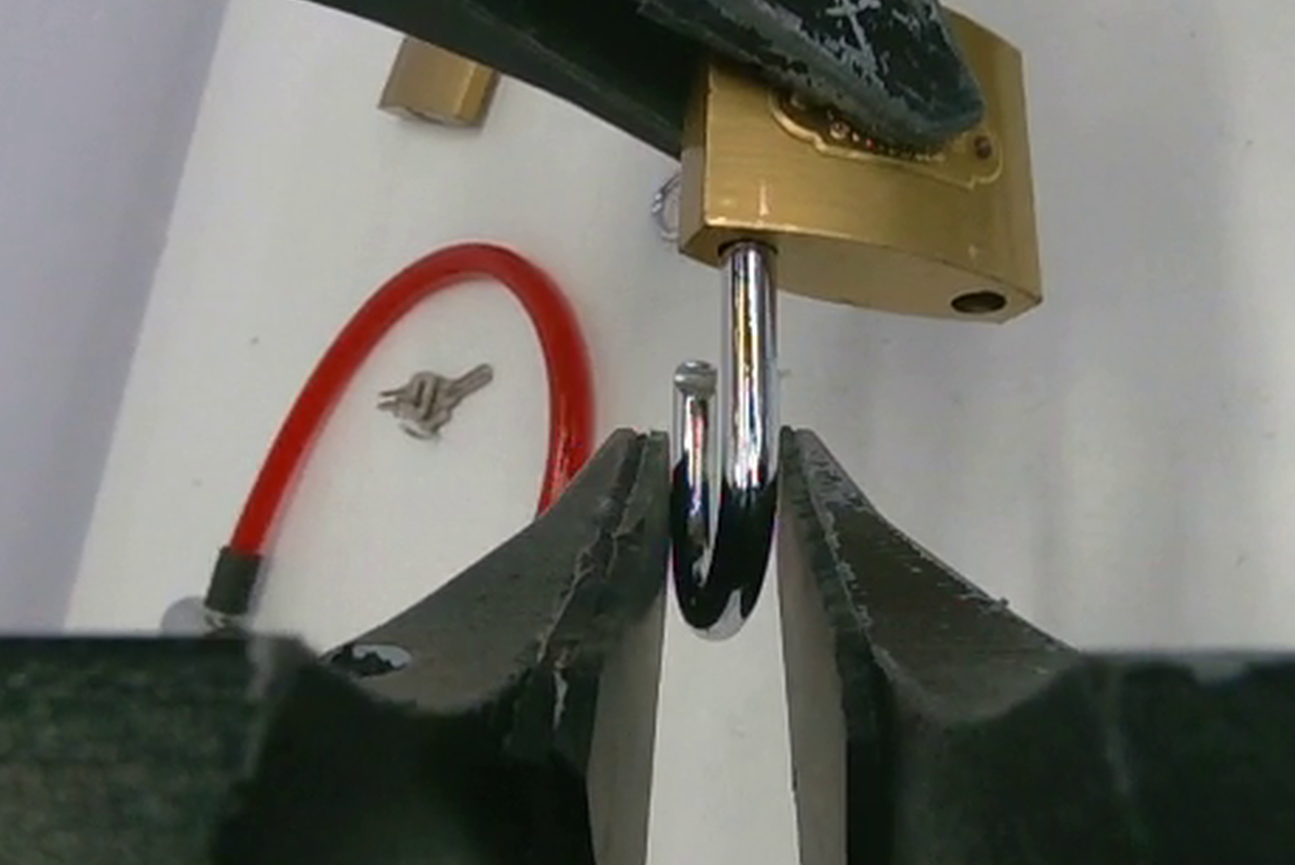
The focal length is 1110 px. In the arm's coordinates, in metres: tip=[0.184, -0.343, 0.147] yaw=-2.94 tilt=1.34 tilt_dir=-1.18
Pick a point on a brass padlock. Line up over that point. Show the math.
Brass padlock: pixel (871, 226)
Going straight down, the gripper lands at: (1086, 582)
Offset right in the image ≈ 0.033 m, ignoring height (the point only appears left of the landing spot because of the viewpoint)
Offset up in the image ≈ 0.020 m
Image right, in the arm's axes = (cos(yaw), sin(yaw)) = (cos(-2.94), sin(-2.94)) = (-0.980, -0.200)
Image up, in the arm's axes = (-sin(yaw), cos(yaw)) = (0.200, -0.980)
Move = offset right × image right + offset up × image up = 0.033 × (-0.980, -0.200) + 0.020 × (0.200, -0.980) = (-0.028, -0.026) m
Target = tip + move = (0.184, -0.343) + (-0.028, -0.026) = (0.156, -0.369) m
Length of the move = √((-0.028)² + (-0.026)²) = 0.038 m
Lined up to begin with (within 0.02 m)? 0.038 ≥ 0.02, so no
